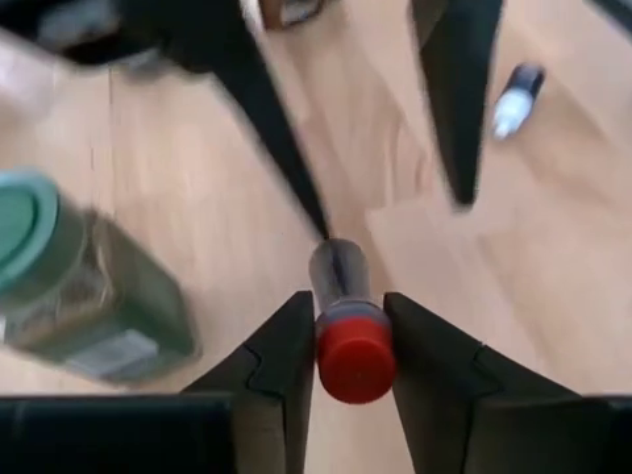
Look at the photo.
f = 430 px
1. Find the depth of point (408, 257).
8.4 inches.
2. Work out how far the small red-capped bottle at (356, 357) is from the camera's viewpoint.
3.3 inches.
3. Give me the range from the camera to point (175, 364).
7.6 inches.
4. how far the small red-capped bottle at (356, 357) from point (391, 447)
4.4 inches.
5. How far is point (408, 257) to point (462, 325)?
1.6 inches.
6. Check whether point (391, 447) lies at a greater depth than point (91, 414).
Yes.
